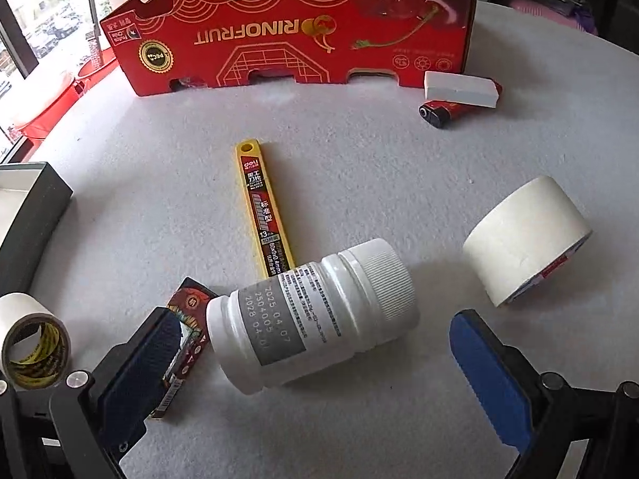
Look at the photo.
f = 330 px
Measured across, the white bottle comes to 3.5 cm.
The vector from the red cardboard box located at (314, 30) to the white bottle located at (305, 319) has a length of 18.5 cm.
The distance from the camera to the red cardboard box is 19.5 cm.
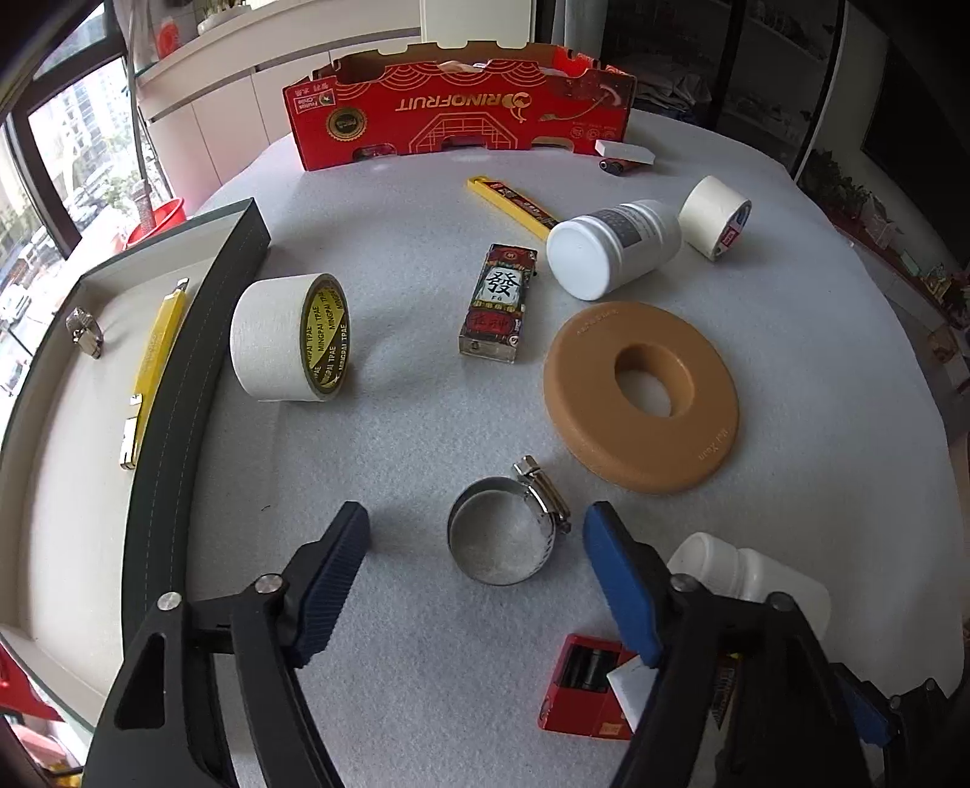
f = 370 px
Measured across, the metal hose clamp located at (530, 485) comes to 4.1 cm.
The vector from the metal hose clamp located at (530, 485) to the red cardboard fruit box located at (422, 99) has a length of 29.5 cm.
The distance from the camera to the metal hose clamp located at (530, 485) is 12.0 cm.
